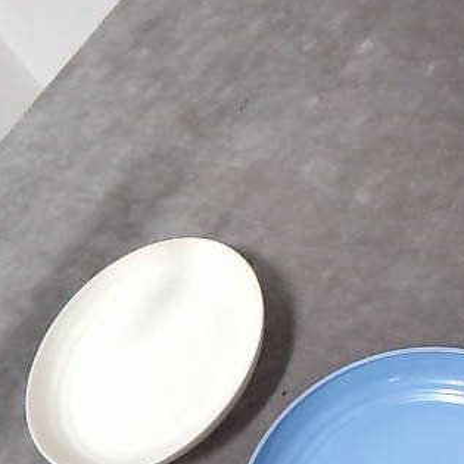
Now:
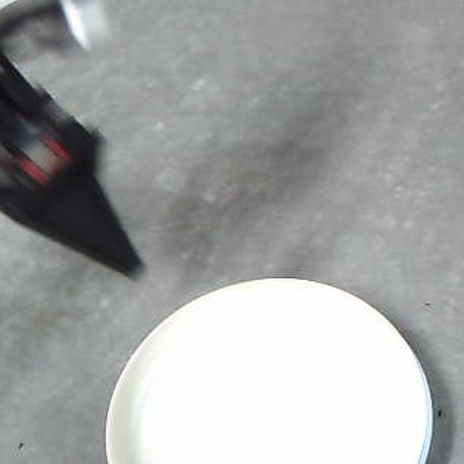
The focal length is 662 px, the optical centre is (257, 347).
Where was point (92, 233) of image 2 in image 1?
moved
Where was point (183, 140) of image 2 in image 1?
[338, 122]
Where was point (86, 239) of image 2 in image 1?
moved
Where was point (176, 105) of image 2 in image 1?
[333, 75]
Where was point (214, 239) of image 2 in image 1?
[362, 255]
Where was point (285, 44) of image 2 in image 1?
out of view
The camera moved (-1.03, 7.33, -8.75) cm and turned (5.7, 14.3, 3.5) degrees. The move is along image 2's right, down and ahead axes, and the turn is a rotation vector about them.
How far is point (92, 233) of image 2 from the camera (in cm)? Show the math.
In image 1: it moved, so can't triangulate
Estimated depth ≈ 35.4 cm
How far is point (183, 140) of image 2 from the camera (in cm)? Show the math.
In image 1: (338, 122)
Lens distortion: small
Without the rotation = (338, 122) rotated by (-5.7, -14.3, -3.5) degrees = (160, 194)
Disparity in y = 194 − 140 = 54 px
Pixels from centre = 194 − 347 = -153 px
Depth = (focal length × move down − pixels from centre × move ahead) / disparity = (662 × 7.33 − (-153) × (-8.75)) / 54 = (4852.46 − 1338.75) / 54 = 3513.71 / 54 = 65.1 cm
